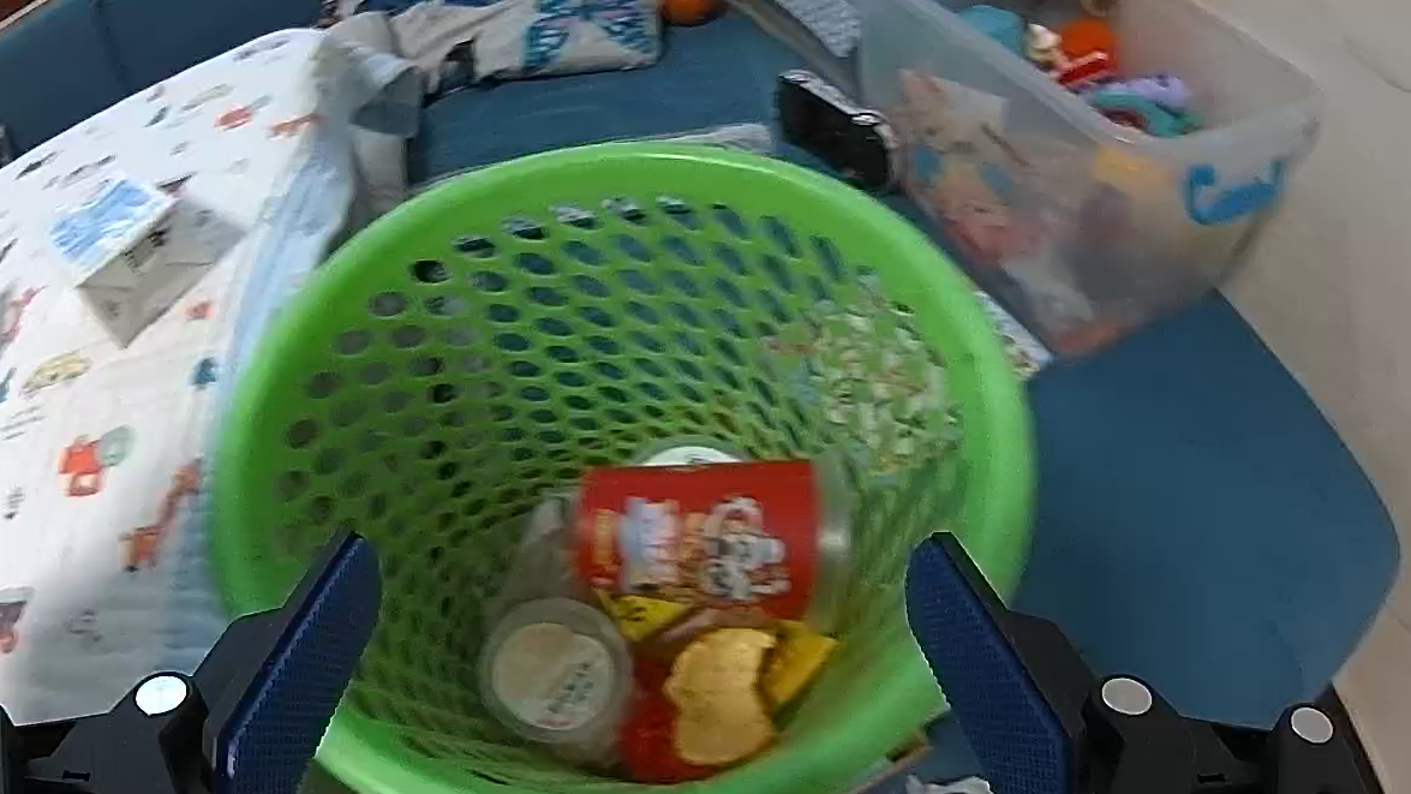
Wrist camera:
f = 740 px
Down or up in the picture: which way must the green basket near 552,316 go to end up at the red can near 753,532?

Down.

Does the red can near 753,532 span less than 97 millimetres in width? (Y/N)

Y.

